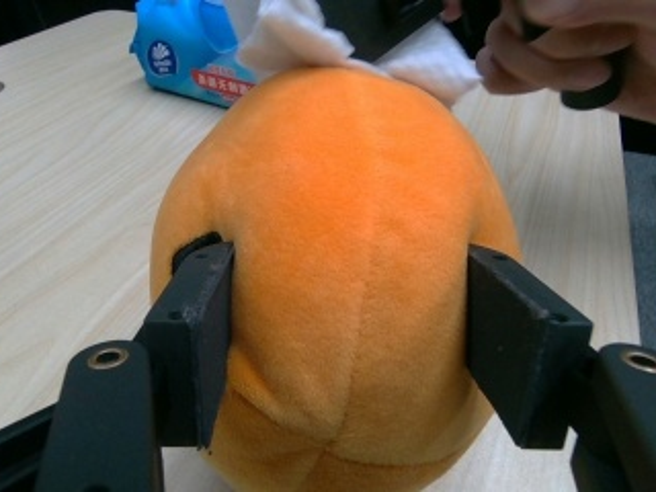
3D distance between the point at (251, 378) and the point at (634, 333) ... 7.5 inches
camera range to the point at (83, 324) ... 7.6 inches
the point at (251, 378) camera distance ... 3.2 inches
the point at (195, 273) observed depth ... 3.1 inches
depth of the point at (634, 333) ... 7.9 inches
